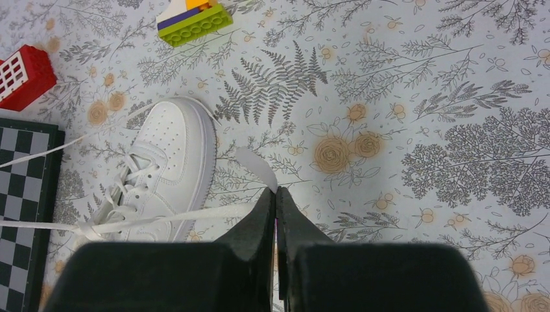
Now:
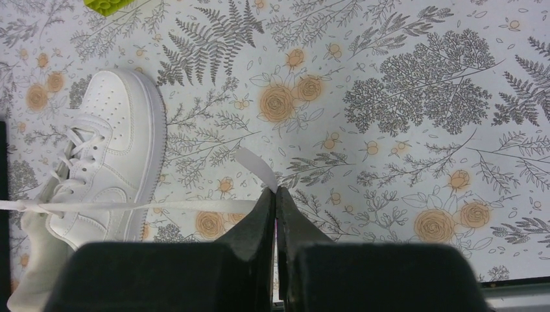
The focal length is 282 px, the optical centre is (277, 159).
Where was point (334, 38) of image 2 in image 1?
[399, 99]
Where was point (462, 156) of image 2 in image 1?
[528, 240]
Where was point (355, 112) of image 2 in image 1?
[413, 176]
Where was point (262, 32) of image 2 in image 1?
[326, 82]
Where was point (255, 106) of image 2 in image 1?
[309, 154]
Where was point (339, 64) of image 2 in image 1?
[402, 125]
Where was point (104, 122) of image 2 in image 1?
[160, 152]
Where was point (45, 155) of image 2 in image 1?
[95, 169]
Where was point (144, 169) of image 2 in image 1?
[190, 201]
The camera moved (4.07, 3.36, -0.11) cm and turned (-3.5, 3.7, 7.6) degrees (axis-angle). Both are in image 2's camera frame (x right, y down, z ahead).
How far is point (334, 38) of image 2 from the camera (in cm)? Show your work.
In image 1: (399, 99)
Lens distortion: small
Corrected for the turn = (399, 99) rotated by (3.5, -3.7, -7.6) degrees = (370, 68)
Disparity in x = 370 - 334 = 36 px
Pixels from centre = 370 - 277 = 93 px
Depth = (focal length × move right - pixels from centre × move ahead) / disparity = (282 × 4.07 - 93 × (-0.11)) / 36 = (1147.74 - (-10.23)) / 36 = 1157.97 / 36 = 32.2 cm
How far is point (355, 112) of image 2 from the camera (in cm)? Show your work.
In image 1: (413, 176)
Lens distortion: small
Corrected for the turn = (413, 176) rotated by (3.5, -3.7, -7.6) degrees = (391, 142)
Disparity in x = 391 - 355 = 36 px
Pixels from centre = 391 - 277 = 114 px
Depth = (focal length × move right - pixels from centre × move ahead) / disparity = (282 × 4.07 - 114 × (-0.11)) / 36 = (1147.74 - (-12.54)) / 36 = 1160.28 / 36 = 32.2 cm
